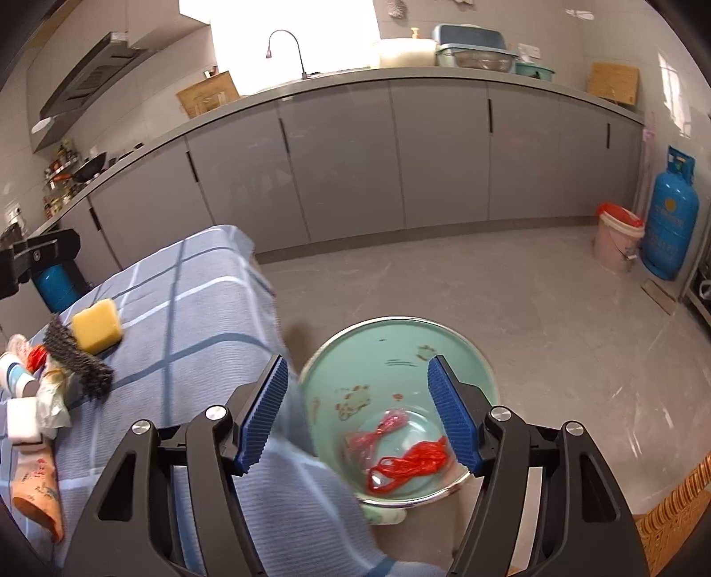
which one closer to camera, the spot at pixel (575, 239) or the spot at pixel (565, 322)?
The spot at pixel (565, 322)
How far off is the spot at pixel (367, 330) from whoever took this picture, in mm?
~342 millimetres
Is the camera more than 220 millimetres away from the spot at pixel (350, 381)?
Yes
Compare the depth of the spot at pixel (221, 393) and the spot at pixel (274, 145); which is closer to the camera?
The spot at pixel (221, 393)
